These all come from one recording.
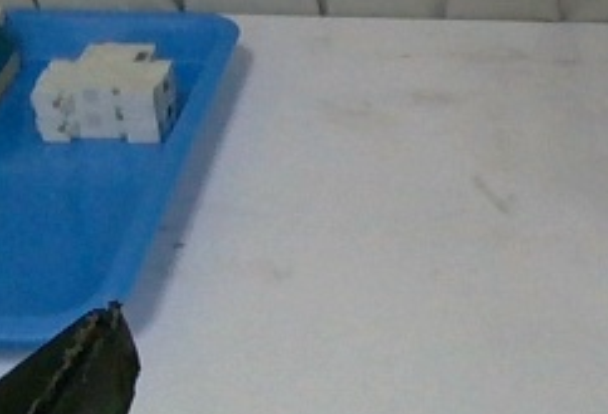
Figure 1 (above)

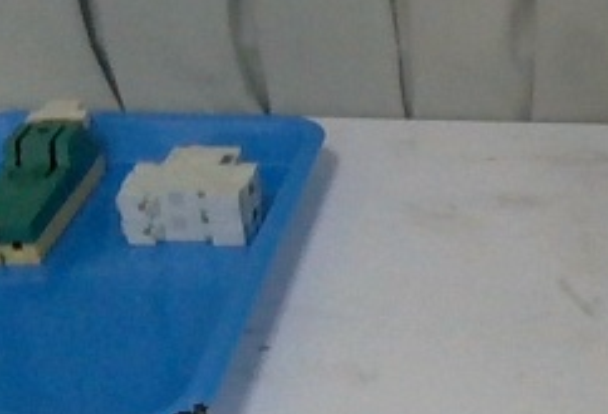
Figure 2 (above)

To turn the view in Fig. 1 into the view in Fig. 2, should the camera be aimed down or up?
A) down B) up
B) up

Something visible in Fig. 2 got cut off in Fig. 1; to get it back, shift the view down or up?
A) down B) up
B) up

